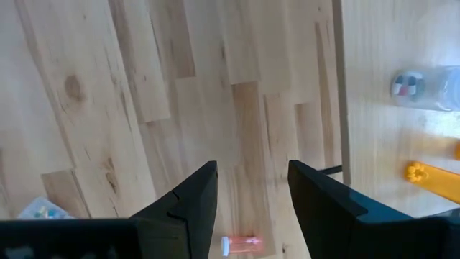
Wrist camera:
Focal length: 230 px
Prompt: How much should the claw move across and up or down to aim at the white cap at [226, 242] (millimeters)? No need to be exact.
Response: left: 25 / down: 239

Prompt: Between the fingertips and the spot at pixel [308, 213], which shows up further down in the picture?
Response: The spot at pixel [308, 213]

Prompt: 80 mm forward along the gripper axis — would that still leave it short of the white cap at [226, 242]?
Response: Yes

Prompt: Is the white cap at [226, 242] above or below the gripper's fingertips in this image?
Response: Below

